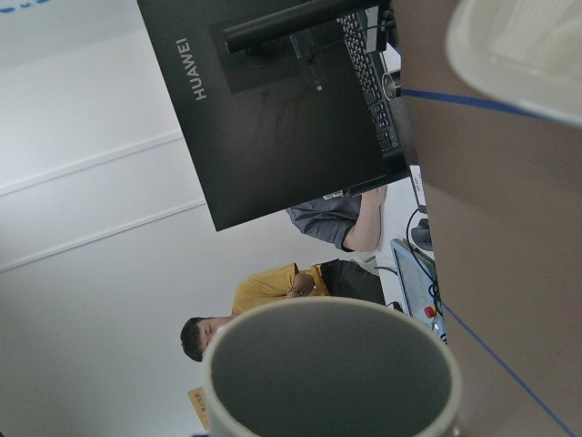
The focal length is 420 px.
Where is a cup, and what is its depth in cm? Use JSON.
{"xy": [310, 366], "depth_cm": 17.4}
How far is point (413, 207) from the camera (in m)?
1.037
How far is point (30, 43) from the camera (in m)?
2.185
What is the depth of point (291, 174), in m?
0.711
